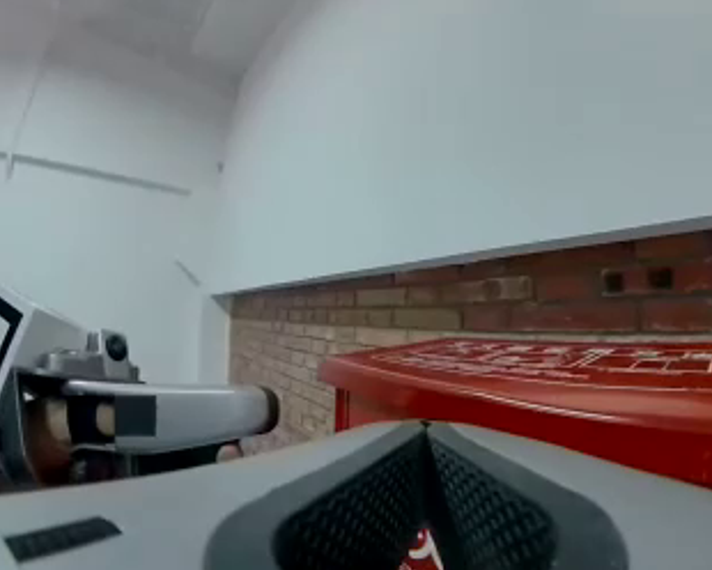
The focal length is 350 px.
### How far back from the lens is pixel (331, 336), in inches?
49.1 in, roughly.

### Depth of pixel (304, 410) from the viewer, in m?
I'd say 1.439 m.

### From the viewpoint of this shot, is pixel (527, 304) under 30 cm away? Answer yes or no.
No

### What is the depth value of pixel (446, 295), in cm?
The depth is 79.8 cm.

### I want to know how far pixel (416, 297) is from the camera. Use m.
Looks like 0.884 m.

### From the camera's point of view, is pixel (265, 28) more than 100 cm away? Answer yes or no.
Yes

